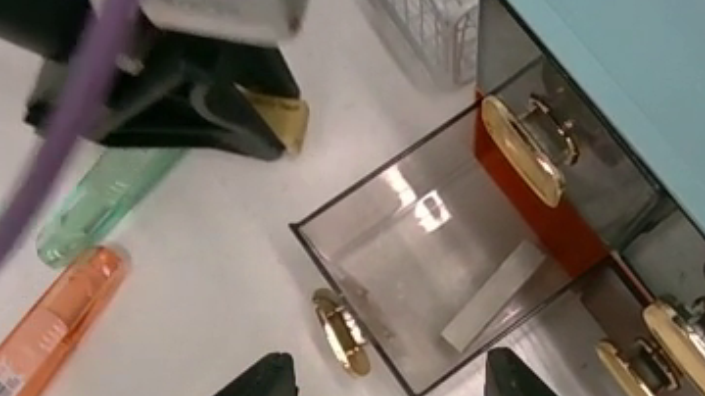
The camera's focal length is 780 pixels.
> Held up as a printed transparency and seen from its reverse side, which side of the mint-green pen at (124, 177) would the gold handle at (341, 328) be on, right or left?
left
> Which way should the wrist shift in the image, left or right, to go from hovering above the gold handle at (341, 328) to hovering above the mint-green pen at (124, 177)?
left
